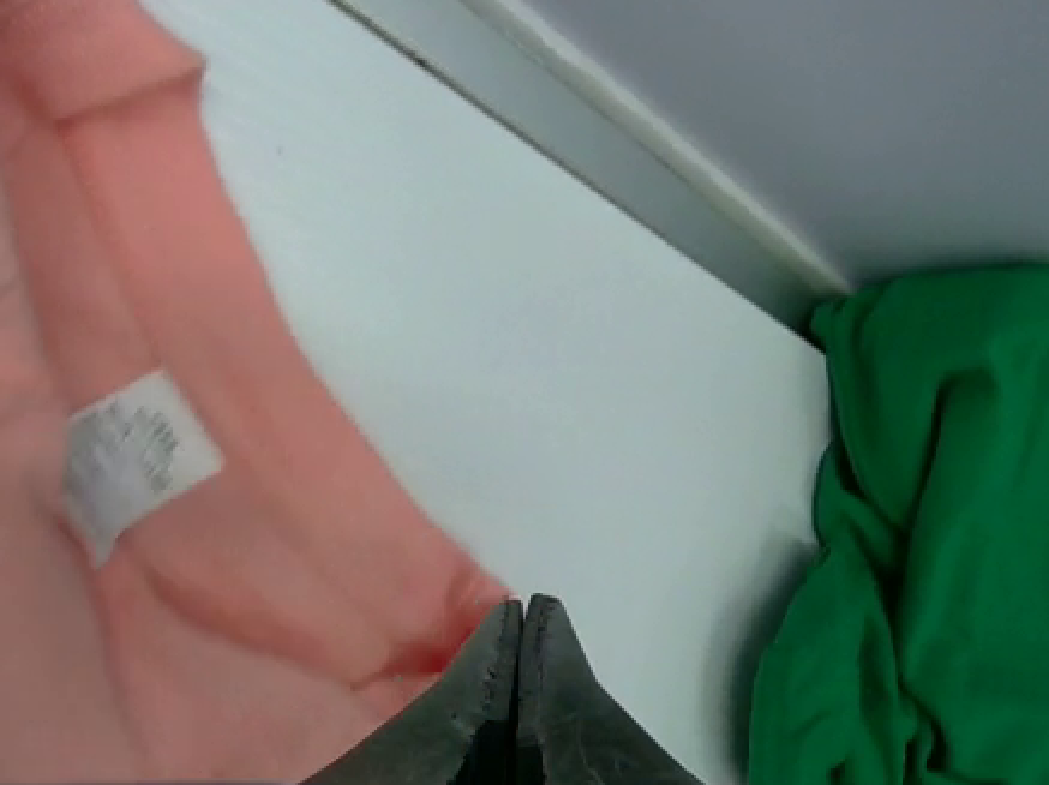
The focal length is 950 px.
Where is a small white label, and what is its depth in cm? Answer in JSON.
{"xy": [138, 447], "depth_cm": 18.6}
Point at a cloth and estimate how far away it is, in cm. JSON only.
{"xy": [927, 663], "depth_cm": 32.6}
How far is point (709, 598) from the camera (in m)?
0.312
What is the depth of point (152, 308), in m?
0.180
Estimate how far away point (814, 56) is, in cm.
24.5
